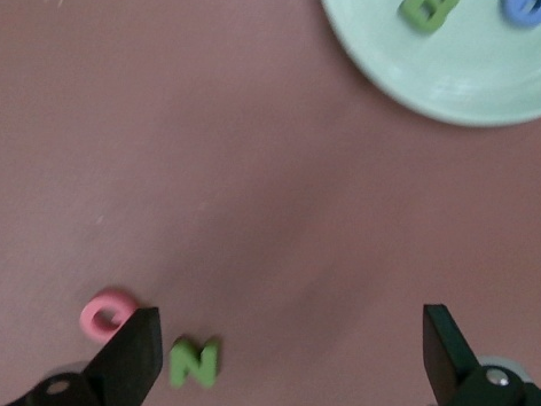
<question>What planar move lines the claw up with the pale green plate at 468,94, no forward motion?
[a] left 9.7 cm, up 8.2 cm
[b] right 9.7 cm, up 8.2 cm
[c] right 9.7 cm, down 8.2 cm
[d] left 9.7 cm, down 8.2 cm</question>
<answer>[b] right 9.7 cm, up 8.2 cm</answer>
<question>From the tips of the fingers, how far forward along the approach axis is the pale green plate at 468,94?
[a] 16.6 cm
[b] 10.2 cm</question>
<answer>[b] 10.2 cm</answer>
